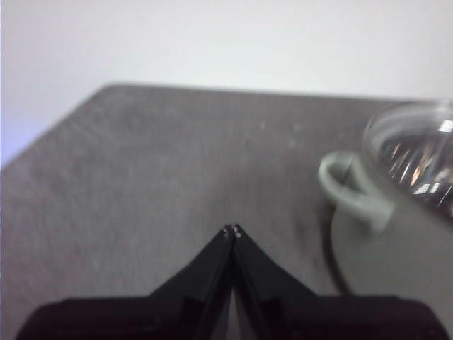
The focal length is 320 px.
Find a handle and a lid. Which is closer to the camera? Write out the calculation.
Handle: at (373, 210), depth: about 21.7 cm
Lid: at (408, 138), depth: about 32.3 cm
Compare the depths: 21.7 < 32.3
Closer: handle
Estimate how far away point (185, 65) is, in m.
0.754
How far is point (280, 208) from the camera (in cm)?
40.0
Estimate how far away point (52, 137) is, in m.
0.528
